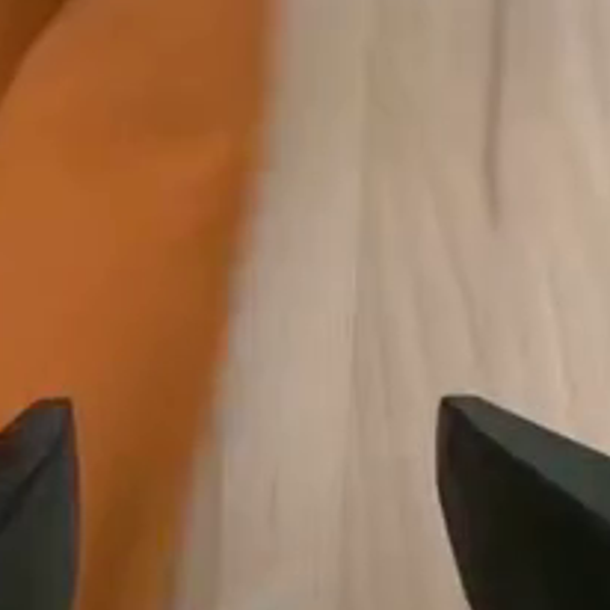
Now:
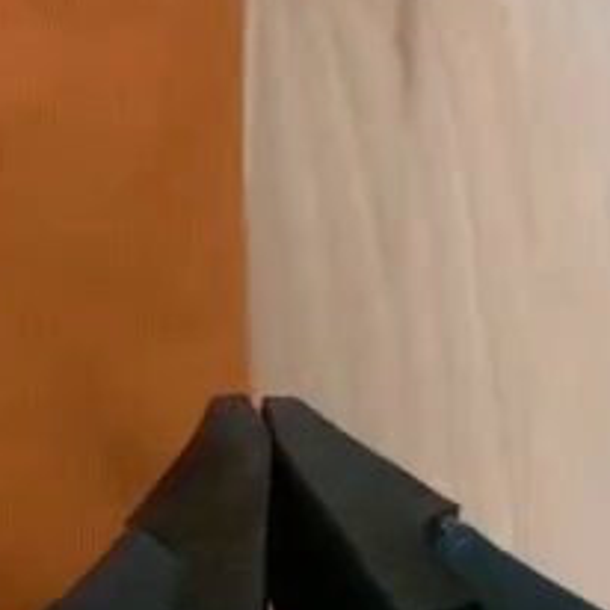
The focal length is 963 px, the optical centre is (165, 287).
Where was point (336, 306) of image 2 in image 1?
[432, 388]
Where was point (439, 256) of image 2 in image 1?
[528, 348]
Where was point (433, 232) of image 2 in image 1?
[522, 327]
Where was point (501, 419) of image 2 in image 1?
hidden
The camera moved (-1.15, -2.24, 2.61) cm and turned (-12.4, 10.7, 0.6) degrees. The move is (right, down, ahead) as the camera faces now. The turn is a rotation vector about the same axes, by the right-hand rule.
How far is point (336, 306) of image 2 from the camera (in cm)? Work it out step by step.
Same point in image 1: (432, 388)
Lens distortion: small
With the camera's turn undone = (432, 388) rotated by (12.4, -10.7, -0.6) degrees = (245, 176)
Shift in y = 176 - 306 = -130 px
Pixels from centre = 176 - 287 = -111 px
Depth = (focal length * move down - pixels from centre * move ahead) / shift = (963 * (-2.24) - (-111) * 2.61) / (-130) = (-2157.12 - (-289.71)) / (-130) = -1867.41 / (-130) = 14.4 cm
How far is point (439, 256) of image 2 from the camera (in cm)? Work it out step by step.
Same point in image 1: (528, 348)
Lens distortion: small
With the camera's turn undone = (528, 348) rotated by (12.4, -10.7, -0.6) degrees = (335, 137)
Shift in y = 137 - 256 = -119 px
Pixels from centre = 137 - 287 = -150 px
Depth = (focal length * move down - pixels from centre * move ahead) / shift = (963 * (-2.24) - (-150) * 2.61) / (-119) = (-2157.12 - (-391.5)) / (-119) = -1765.62 / (-119) = 14.8 cm
